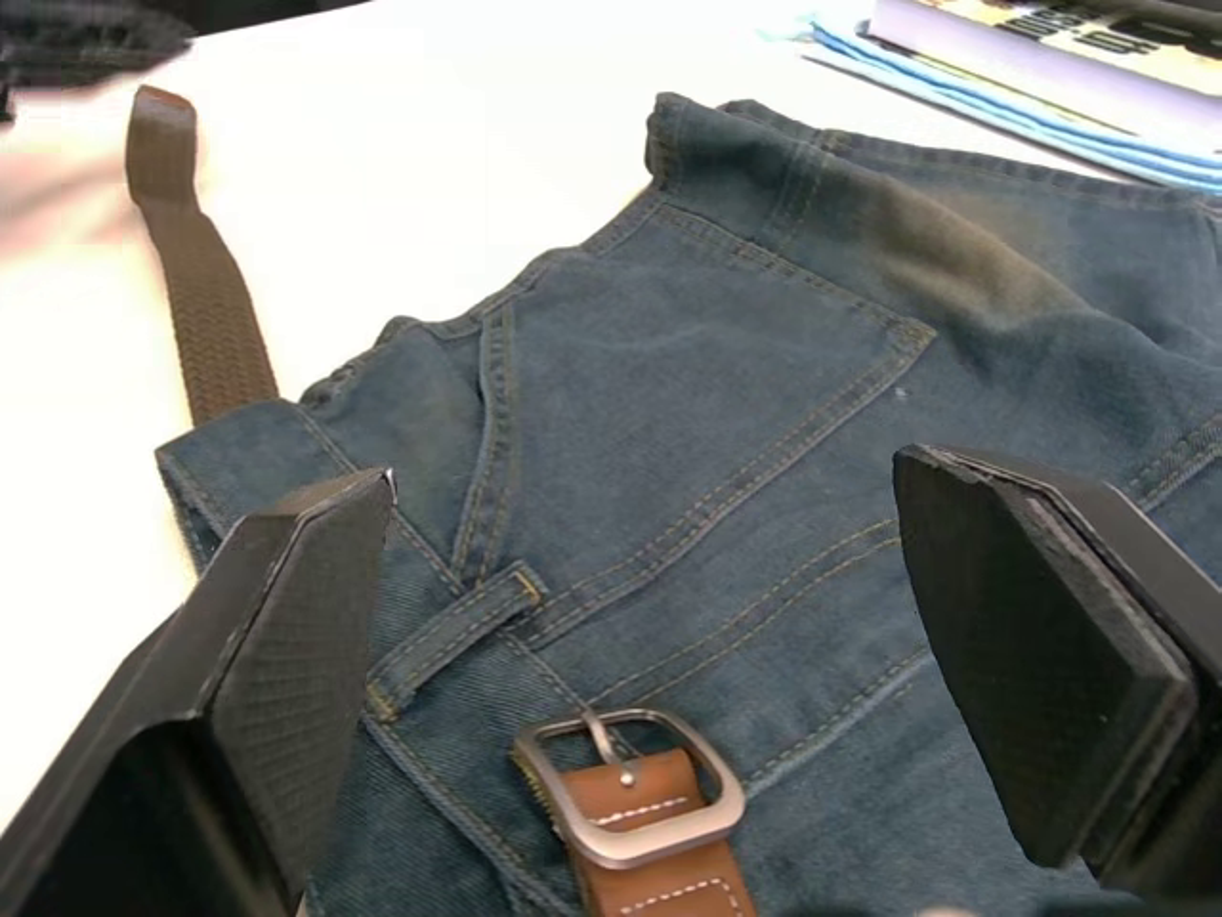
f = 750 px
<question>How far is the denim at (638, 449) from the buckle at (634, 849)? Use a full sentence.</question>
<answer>A straight line from the denim at (638, 449) to the buckle at (634, 849) would be 5.3 inches long.</answer>
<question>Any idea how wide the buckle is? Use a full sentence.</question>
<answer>The estimated width of the buckle is 1.5 inches.</answer>
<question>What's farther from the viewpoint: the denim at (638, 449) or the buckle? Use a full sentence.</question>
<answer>Checking the denim at (638, 449) against the buckle, the farther from the camera turns out to be the denim.</answer>
